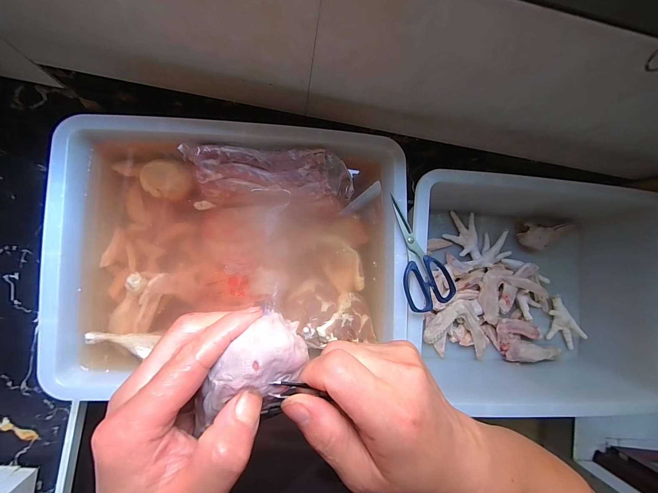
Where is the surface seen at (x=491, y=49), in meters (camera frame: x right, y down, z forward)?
(0.184, -0.224, 0.341)

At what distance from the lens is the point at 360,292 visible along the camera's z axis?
54.8 centimetres

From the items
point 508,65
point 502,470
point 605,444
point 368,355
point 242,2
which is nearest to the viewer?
point 368,355

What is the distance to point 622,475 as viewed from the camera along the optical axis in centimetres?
100.2

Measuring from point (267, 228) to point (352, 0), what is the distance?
0.315m

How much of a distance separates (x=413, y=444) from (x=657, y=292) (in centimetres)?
64.2

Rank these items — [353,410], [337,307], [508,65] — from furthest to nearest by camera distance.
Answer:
[337,307] > [508,65] > [353,410]

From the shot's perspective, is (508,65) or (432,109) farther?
(432,109)

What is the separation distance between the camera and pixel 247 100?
48.2 centimetres

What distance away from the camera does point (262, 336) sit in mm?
161

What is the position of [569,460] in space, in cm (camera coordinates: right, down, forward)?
(88.6, 79.0, 112.7)

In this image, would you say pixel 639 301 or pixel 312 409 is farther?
pixel 639 301

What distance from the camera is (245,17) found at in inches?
12.40

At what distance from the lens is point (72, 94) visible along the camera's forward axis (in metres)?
0.513

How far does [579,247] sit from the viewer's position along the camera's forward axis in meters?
0.629

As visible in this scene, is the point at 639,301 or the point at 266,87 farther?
the point at 639,301

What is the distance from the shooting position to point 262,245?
496 mm

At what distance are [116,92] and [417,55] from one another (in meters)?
0.496

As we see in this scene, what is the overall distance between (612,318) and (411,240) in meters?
0.469

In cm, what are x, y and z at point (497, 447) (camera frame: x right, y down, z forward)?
(12.0, 14.3, 21.8)

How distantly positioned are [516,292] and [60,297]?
744mm

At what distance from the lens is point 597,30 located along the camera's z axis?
0.301 meters

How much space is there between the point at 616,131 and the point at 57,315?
2.953ft
